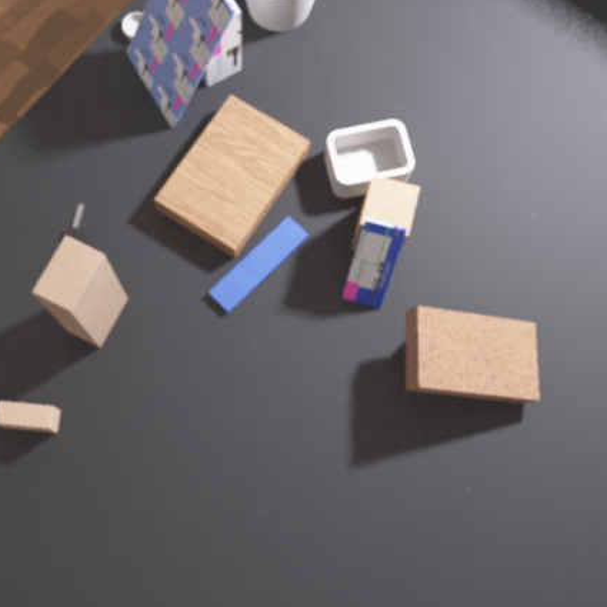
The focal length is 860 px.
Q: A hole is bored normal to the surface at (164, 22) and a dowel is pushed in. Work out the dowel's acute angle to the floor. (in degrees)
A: 27 deg.
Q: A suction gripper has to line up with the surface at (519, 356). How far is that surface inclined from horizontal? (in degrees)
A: 21 deg.
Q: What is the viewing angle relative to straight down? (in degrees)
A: 15 deg.
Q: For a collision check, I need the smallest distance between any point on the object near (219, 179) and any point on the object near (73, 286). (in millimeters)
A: 107 millimeters.
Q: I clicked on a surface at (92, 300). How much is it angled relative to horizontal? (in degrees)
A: 90 deg.
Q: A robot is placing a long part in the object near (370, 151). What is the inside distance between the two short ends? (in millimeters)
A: 79 millimeters.
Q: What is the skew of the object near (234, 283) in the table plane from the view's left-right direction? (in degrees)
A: 46 deg.
